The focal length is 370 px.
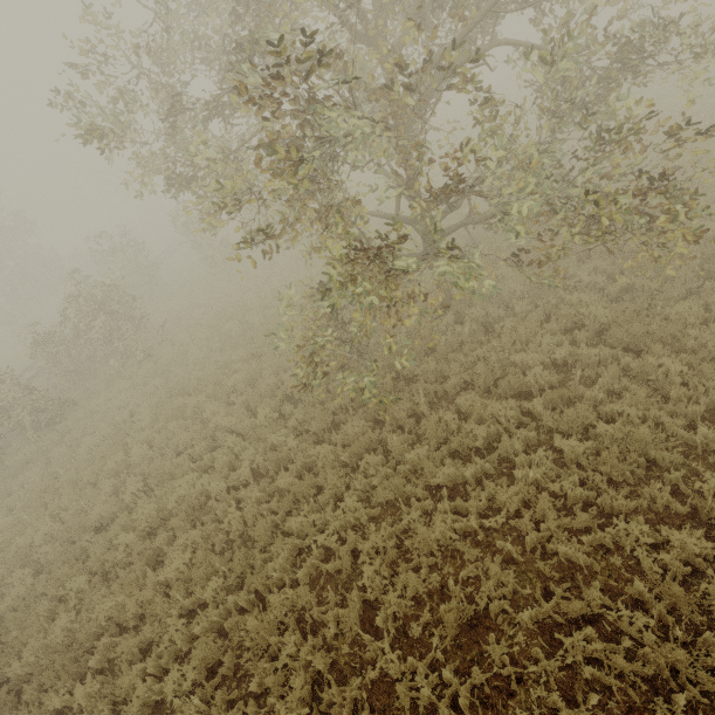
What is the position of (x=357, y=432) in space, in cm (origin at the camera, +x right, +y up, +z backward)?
(0, -165, -829)

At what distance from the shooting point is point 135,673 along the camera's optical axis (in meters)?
6.09

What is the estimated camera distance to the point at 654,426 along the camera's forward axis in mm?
6528

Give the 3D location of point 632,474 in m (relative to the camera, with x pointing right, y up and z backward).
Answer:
(4.40, -1.87, -6.03)

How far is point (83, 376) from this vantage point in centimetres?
1667

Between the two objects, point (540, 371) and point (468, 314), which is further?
point (468, 314)

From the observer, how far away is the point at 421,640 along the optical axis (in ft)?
17.5

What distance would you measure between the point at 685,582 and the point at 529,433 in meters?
2.72

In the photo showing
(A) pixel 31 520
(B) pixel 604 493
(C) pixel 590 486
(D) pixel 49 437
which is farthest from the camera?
(D) pixel 49 437

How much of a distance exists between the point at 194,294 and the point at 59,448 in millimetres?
9735

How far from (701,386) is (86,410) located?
17.7 m

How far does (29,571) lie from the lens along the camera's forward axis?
866cm

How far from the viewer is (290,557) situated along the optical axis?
6828 mm

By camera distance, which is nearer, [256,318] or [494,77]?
[256,318]

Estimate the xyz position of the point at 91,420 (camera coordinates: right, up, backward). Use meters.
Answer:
(-9.45, -2.24, -13.28)

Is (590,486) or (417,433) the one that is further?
(417,433)

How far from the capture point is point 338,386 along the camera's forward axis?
6.48 meters

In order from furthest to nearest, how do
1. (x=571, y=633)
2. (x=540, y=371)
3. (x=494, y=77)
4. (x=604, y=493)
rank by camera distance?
(x=494, y=77) > (x=540, y=371) > (x=604, y=493) > (x=571, y=633)

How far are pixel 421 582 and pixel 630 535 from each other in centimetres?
299

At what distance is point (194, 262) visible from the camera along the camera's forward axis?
2466cm

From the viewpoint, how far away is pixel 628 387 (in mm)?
7179

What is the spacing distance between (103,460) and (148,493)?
2.70m

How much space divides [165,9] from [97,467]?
1152 centimetres
